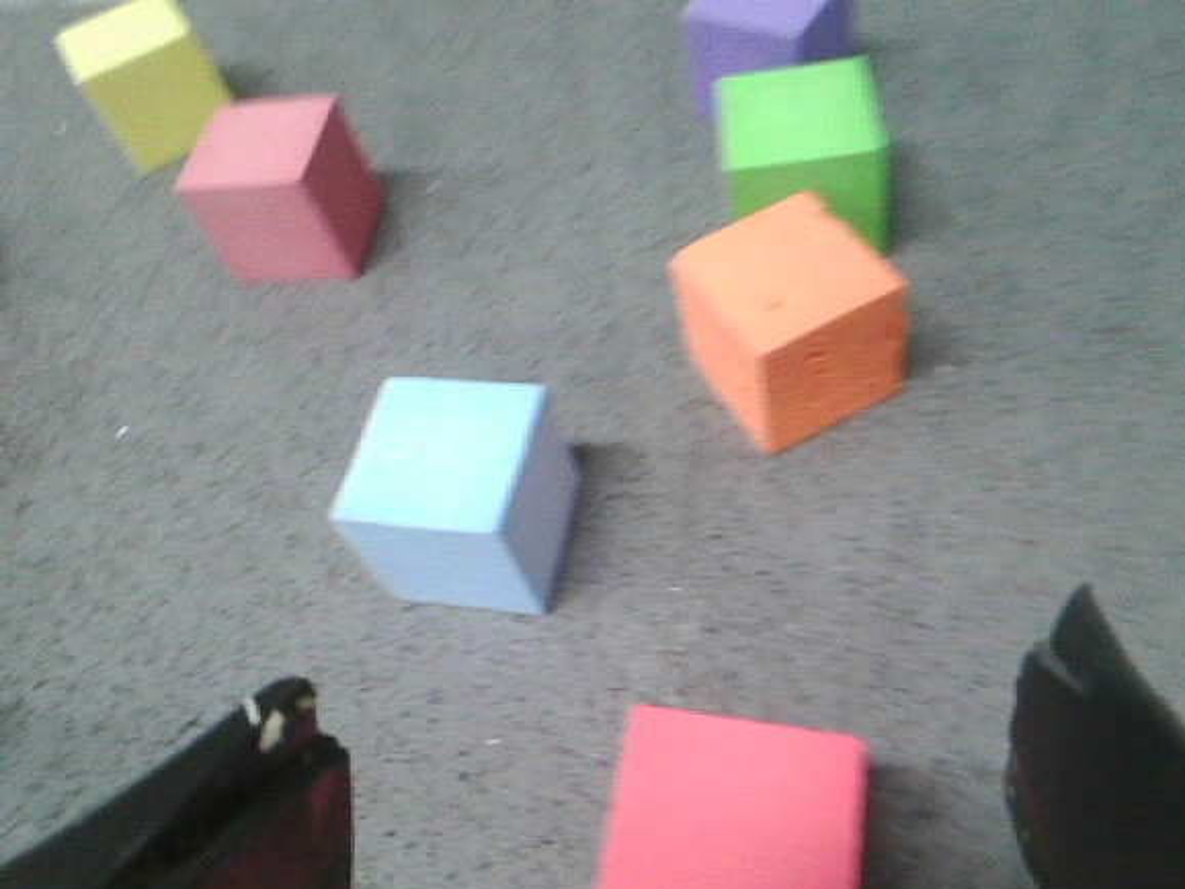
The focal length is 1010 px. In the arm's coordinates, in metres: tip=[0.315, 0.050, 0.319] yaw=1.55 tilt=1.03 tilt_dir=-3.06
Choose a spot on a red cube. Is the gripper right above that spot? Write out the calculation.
Red cube: pixel (734, 828)
Spot straight below the gripper: below the picture
Error right in the picture ≈ -0.010 m
Error up in the picture ≈ 0.039 m
Picture right, in the arm's axes = (cos(yaw), sin(yaw)) = (cos(1.55), sin(1.55)) = (0.021, 1.000)
Picture up, in the arm's axes = (-sin(yaw), cos(yaw)) = (-1.000, 0.021)
Move = error right × picture right + error up × picture up = -0.010 × (0.021, 1.000) + 0.039 × (-1.000, 0.021) = (-0.039, -0.009) m
New position = tip + move = (0.315, 0.050) + (-0.039, -0.009) = (0.276, 0.041) m
Length of the move = √((-0.039)² + (-0.009)²) = 0.040 m
Lined up (within 0.02 m)? 0.040 ≥ 0.02, so no
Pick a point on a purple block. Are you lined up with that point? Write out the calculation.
Purple block: pixel (734, 35)
Spot straight below the gripper: below the picture
Error right in the picture ≈ 0.012 m
Error up in the picture ≈ 0.387 m
Picture right, in the arm's axes = (cos(yaw), sin(yaw)) = (cos(1.55), sin(1.55)) = (0.021, 1.000)
Picture up, in the arm's axes = (-sin(yaw), cos(yaw)) = (-1.000, 0.021)
Move = error right × picture right + error up × picture up = 0.012 × (0.021, 1.000) + 0.387 × (-1.000, 0.021) = (-0.387, 0.020) m
New position = tip + move = (0.315, 0.050) + (-0.387, 0.020) = (-0.072, 0.070) m
Length of the move = √((-0.387)² + 0.020²) = 0.388 m
Lined up (within 0.02 m)? 0.388 ≥ 0.02, so no
